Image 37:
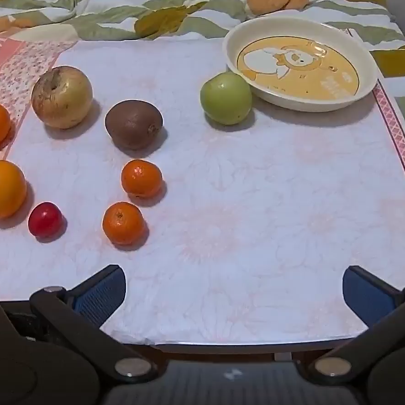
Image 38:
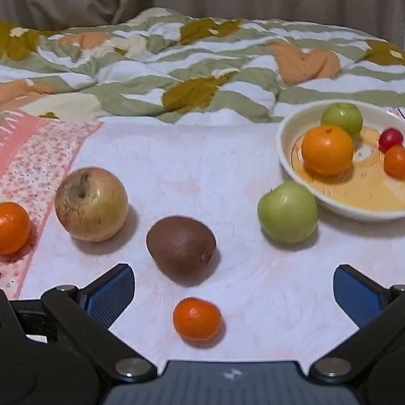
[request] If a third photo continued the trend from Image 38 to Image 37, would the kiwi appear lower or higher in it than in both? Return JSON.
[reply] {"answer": "higher"}
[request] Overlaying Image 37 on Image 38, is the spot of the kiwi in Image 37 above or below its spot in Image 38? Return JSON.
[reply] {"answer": "above"}
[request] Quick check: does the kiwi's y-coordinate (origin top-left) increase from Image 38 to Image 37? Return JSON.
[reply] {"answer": "no"}
